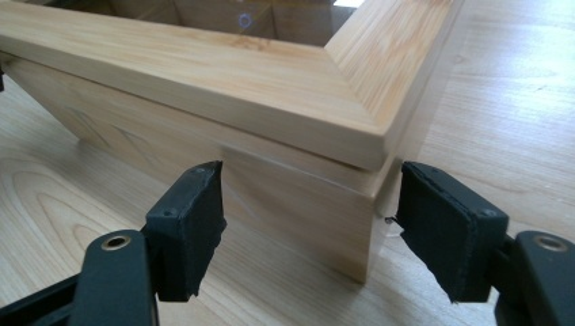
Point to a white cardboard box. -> I don't see the white cardboard box anywhere in the frame.
The box at <205, 75> or point <324, 303>, which one's closer? Reply in plain English. -> Of point <324, 303> and the box at <205, 75>, the one in front from the camera's view is the box at <205, 75>.
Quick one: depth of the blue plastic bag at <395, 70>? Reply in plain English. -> I can't answer that: there isn't a blue plastic bag in the photo.
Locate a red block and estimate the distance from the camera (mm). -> I don't see a red block.
What depth would a depth sensor at the camera report for point <31, 212>? Reply in plain English. -> Point <31, 212> has a depth from the camera of 190 mm.
